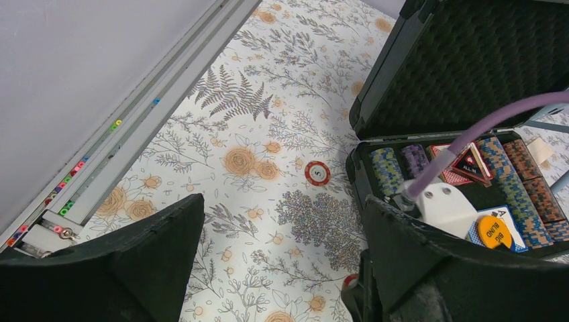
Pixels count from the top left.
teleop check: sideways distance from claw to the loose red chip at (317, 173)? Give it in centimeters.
Something like 4.8 cm to the right.

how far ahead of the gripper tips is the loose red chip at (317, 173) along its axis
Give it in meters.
Roughly 0.186 m.

